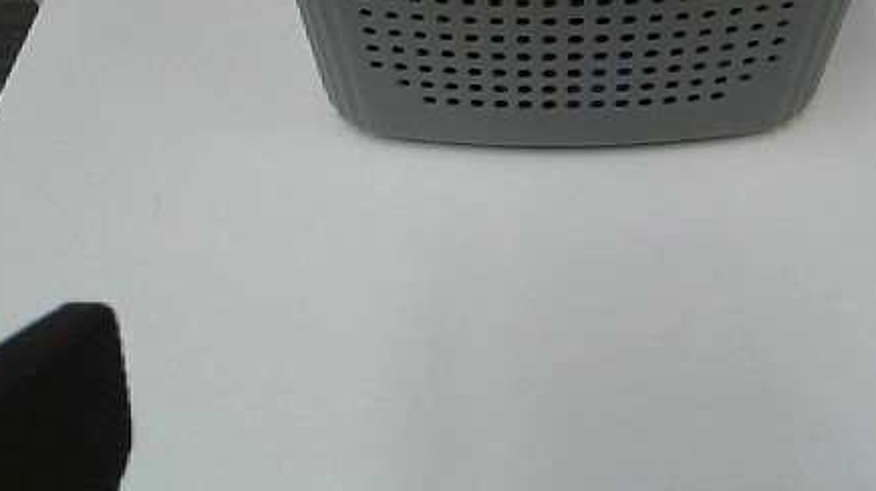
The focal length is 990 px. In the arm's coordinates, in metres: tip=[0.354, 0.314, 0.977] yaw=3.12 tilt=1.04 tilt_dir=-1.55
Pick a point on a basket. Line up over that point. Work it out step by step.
Basket: pixel (580, 33)
Spot straight below the gripper: below the picture
Offset right in the picture ≈ 0.019 m
Offset up in the picture ≈ 0.211 m
Picture right, in the arm's axes = (cos(yaw), sin(yaw)) = (cos(3.12), sin(3.12)) = (-1.000, 0.022)
Picture up, in the arm's axes = (-sin(yaw), cos(yaw)) = (-0.022, -1.000)
Move = offset right × picture right + offset up × picture up = 0.019 × (-1.000, 0.022) + 0.211 × (-0.022, -1.000) = (-0.024, -0.211) m
Target = tip + move = (0.354, 0.314) + (-0.024, -0.211) = (0.330, 0.103) m
Distance to move = √((-0.024)² + (-0.211)²) = 0.212 m
Lined up already (within 0.02 m)? 0.212 ≥ 0.02, so no
